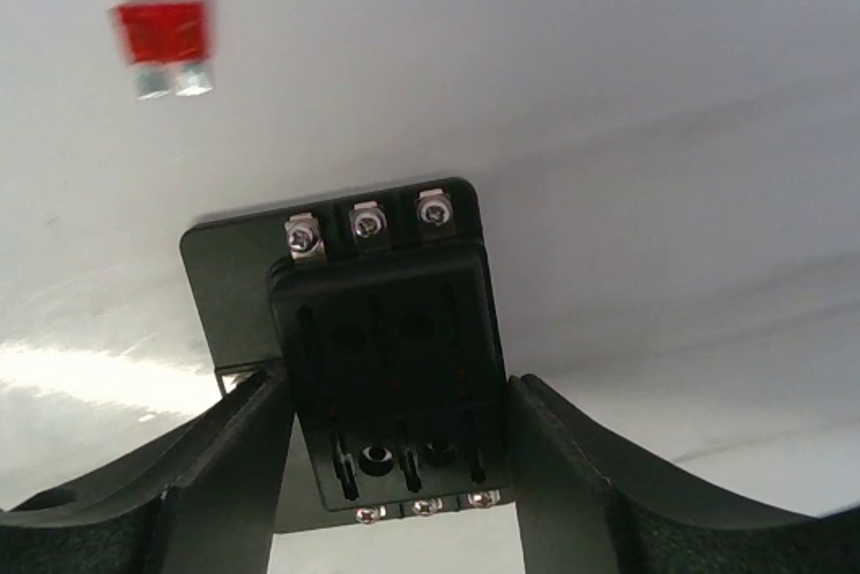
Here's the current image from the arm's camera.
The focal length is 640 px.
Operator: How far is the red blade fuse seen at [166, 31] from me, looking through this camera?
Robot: The camera is 5 inches from the red blade fuse seen at [166, 31].
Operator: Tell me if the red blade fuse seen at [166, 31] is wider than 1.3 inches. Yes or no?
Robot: No.
